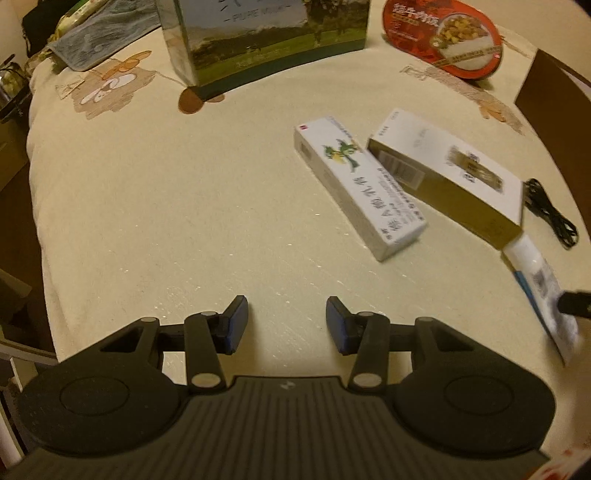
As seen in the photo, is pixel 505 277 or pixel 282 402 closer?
pixel 282 402

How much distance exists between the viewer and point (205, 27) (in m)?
0.213

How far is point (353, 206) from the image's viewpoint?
7.44 inches

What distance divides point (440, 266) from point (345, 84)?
0.240 meters

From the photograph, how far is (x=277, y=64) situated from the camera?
0.303 m

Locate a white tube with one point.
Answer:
[541, 286]

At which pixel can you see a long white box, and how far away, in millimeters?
[360,187], 188 millimeters

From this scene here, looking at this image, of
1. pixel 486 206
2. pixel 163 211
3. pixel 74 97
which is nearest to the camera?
pixel 486 206

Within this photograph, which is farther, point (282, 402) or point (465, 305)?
point (465, 305)

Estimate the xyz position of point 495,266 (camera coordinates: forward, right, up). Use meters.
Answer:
(0.181, 0.174, -0.026)

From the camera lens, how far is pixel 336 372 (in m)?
0.155

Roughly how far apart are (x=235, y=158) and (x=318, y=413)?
225mm

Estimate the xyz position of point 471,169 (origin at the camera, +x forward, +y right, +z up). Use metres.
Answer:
(0.181, 0.148, 0.053)

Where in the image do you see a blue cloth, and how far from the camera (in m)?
[100,37], 0.450 m

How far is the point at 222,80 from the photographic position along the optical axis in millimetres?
280

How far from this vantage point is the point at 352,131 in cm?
25.3

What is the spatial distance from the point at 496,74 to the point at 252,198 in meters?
0.537

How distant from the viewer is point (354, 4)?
274mm

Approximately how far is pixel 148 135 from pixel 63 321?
212 mm

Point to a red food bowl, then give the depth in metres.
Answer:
[443, 37], 0.298 metres

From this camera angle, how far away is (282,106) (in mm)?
276
